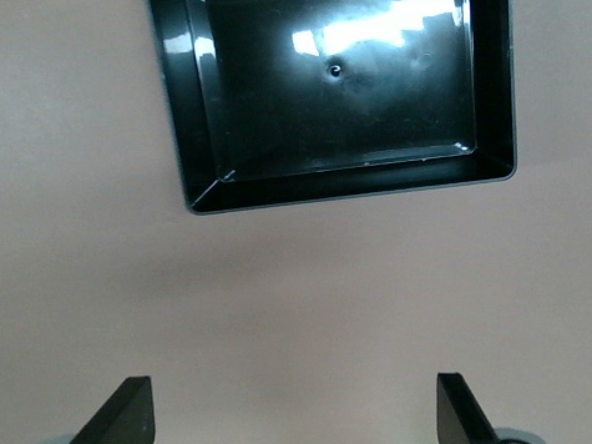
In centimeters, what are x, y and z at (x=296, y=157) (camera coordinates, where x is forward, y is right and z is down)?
(56.2, 0.1, -7.5)

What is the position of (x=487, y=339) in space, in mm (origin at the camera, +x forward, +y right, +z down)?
(607, 246, 151)

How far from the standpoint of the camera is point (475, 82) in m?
0.52

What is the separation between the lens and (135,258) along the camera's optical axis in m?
0.61

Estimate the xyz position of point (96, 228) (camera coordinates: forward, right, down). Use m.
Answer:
(0.606, -0.243, 0.008)

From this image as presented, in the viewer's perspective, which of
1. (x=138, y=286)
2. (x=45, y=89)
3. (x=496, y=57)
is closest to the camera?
(x=496, y=57)

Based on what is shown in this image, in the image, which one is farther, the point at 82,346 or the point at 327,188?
the point at 82,346

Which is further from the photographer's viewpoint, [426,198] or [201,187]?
[426,198]

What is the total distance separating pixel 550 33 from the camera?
0.50m

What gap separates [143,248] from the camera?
23.97 inches

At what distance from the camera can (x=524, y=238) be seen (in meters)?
0.56

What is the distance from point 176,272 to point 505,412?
47.2 cm

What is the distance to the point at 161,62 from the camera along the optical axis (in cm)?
45.0

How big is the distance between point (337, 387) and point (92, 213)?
0.38 m

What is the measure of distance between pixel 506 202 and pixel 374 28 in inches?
9.96

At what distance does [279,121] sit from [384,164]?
13.0 centimetres

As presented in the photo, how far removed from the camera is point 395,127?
0.54 m

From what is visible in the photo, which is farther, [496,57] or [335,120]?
[335,120]

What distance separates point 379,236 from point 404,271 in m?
0.06

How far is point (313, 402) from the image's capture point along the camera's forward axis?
65.4 cm

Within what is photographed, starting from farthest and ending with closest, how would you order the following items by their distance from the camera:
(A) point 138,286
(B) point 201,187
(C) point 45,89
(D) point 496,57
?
(A) point 138,286 → (C) point 45,89 → (B) point 201,187 → (D) point 496,57

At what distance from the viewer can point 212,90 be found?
1.798 feet

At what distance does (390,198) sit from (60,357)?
0.48 meters
